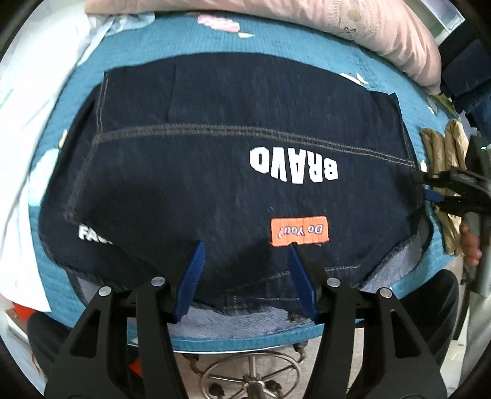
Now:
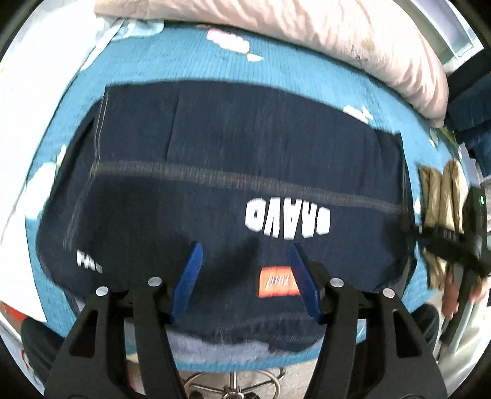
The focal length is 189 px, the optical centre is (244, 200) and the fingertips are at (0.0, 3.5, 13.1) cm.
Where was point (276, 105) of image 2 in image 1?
[270, 68]
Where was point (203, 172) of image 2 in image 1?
[204, 127]
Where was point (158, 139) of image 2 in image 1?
[158, 105]
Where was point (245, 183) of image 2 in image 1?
[247, 134]
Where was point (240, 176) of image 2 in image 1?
[241, 127]
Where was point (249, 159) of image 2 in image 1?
[248, 113]
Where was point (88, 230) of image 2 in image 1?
[91, 200]
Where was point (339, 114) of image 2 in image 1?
[333, 77]
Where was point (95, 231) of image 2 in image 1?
[99, 201]
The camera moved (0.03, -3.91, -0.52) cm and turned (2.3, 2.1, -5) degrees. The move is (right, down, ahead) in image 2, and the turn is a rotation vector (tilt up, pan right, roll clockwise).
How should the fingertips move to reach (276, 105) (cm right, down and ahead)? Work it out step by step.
In image 1: (270, 68)
Lens distortion: too large to triangulate
Depth ≈ 20.6 cm
Right of the camera ≈ 3.9 cm
Down from the camera ≈ -11.5 cm
Offset = (right, down, depth) − fingertips = (3.9, -11.5, 20.6) − (0.0, 3.5, 13.1) = (3.9, -15.0, 7.5) cm
Would the fingertips close on that exact spot? no
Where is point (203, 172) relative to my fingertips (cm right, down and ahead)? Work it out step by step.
In image 1: (204, 127)
Lens distortion: too large to triangulate
Depth ≈ 17.2 cm
Right of the camera = (x − centre x) × depth / focal length = (203 − 244) × 17.2 / 189 = -3.7 cm
Down from the camera = (y − centre y) × depth / focal length = (172 − 200) × 17.2 / 189 = -2.5 cm
Offset = (right, down, depth) − fingertips = (-3.7, -2.5, 17.2) − (0.0, 3.5, 13.1) = (-3.7, -6.0, 4.1) cm
Would the fingertips close on that exact spot? no
